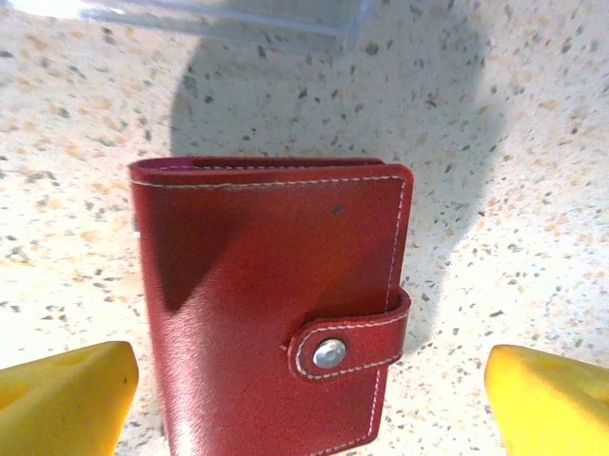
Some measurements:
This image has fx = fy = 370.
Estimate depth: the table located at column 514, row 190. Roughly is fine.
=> 5 inches.
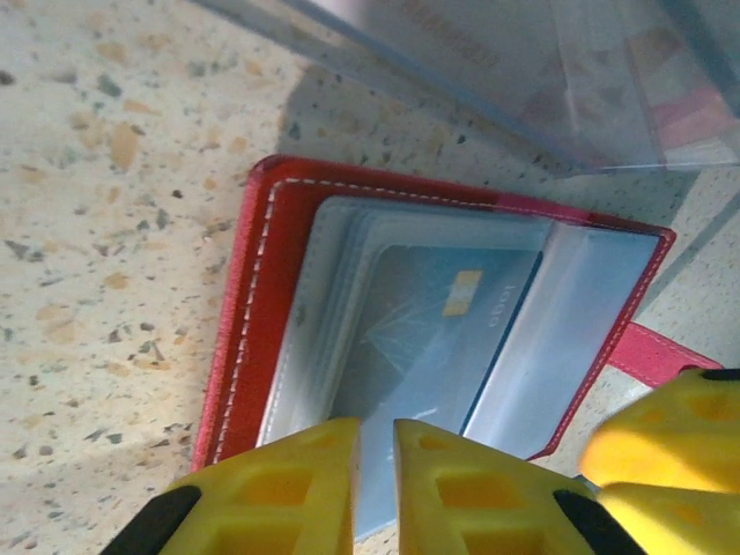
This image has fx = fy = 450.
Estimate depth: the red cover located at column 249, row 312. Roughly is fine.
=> 3 inches.
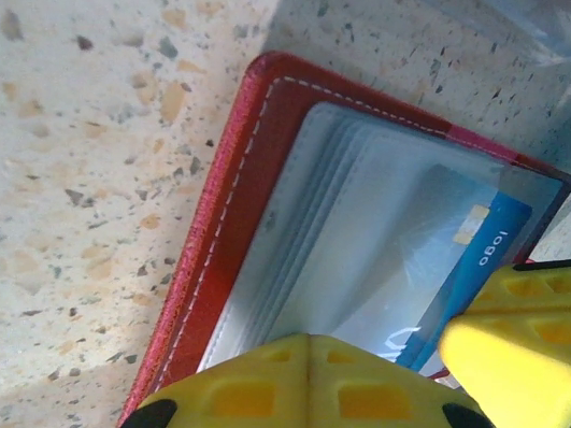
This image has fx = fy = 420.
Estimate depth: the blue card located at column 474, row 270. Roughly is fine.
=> 5 inches.
